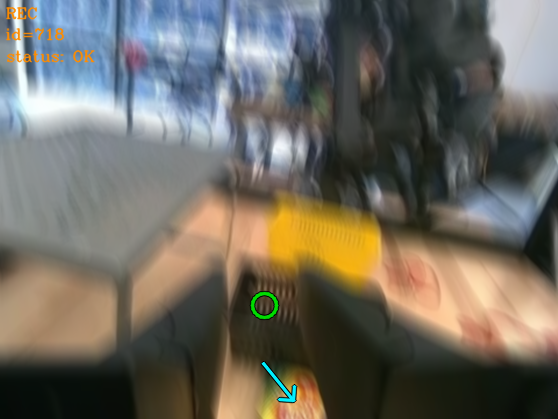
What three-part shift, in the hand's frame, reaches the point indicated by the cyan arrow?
4.0 centimetres to the right, 19.5 centimetres down, 14.1 centimetres forward
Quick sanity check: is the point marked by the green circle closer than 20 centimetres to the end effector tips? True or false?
false
